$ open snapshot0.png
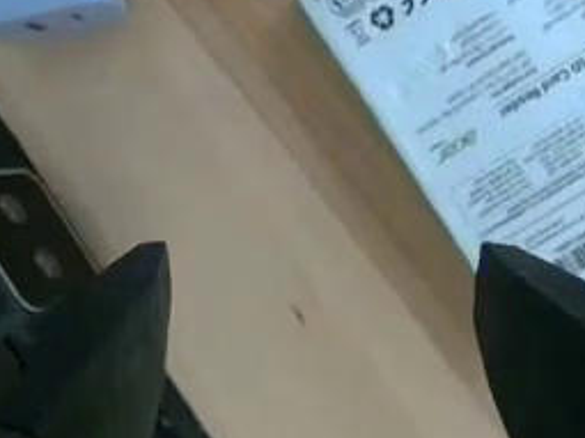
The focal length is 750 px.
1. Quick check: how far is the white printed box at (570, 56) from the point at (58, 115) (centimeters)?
15.0
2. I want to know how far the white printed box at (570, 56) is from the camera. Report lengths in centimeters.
19.5
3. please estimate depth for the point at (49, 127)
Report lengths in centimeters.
23.0
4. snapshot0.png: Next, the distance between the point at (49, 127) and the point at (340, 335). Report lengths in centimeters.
11.0
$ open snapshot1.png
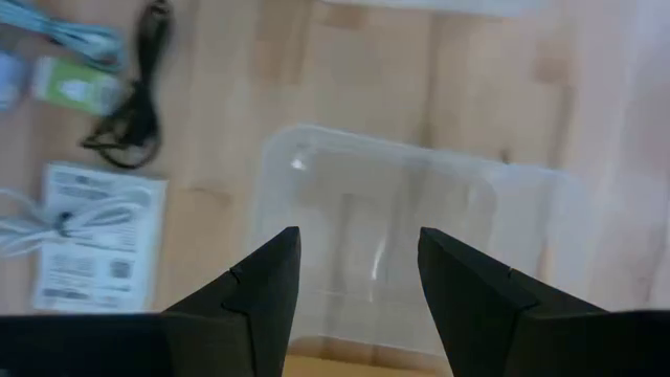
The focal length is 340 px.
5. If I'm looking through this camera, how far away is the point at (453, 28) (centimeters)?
26.7
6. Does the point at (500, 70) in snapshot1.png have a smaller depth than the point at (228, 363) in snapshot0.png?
no
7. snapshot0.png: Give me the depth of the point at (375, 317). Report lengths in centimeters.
21.9
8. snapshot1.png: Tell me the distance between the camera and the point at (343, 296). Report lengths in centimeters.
28.6
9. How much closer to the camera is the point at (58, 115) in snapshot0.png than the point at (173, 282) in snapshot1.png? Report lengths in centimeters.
5.1
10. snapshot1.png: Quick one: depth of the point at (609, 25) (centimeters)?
26.9
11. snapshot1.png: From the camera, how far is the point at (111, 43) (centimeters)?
25.2
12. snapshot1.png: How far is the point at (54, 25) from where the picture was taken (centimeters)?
24.6
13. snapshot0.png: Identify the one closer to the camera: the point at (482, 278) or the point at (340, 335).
point at (482, 278)
